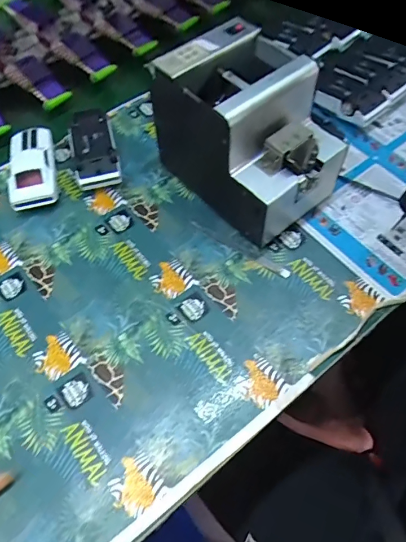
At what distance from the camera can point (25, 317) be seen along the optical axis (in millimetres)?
441

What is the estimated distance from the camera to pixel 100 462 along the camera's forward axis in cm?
36.8

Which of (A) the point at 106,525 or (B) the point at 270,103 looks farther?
(B) the point at 270,103

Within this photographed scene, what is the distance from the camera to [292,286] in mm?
449

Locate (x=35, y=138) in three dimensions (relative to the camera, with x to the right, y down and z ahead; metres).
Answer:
(-0.219, -0.173, 0.545)

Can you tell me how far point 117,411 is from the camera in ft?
1.280

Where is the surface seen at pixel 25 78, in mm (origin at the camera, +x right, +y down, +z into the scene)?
(-262, -284, 617)

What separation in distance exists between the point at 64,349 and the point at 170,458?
0.498ft

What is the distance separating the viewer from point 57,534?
13.48 inches

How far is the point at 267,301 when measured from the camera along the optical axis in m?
0.443

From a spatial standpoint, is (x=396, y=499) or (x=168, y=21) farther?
(x=168, y=21)

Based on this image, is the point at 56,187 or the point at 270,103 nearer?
the point at 270,103

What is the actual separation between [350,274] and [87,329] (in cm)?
28.8

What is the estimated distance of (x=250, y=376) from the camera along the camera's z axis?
401 millimetres

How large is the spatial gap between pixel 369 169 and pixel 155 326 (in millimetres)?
333

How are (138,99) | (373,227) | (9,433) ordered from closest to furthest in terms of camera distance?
(9,433)
(373,227)
(138,99)

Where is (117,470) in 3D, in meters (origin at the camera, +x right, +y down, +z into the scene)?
(-0.074, 0.174, 0.365)

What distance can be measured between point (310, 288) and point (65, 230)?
0.292 meters

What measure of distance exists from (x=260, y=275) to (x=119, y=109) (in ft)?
1.108

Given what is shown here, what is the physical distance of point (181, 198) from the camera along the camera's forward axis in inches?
20.59

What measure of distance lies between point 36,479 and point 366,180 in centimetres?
47.9

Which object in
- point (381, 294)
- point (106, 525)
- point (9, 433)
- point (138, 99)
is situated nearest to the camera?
point (106, 525)

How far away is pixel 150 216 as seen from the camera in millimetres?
508
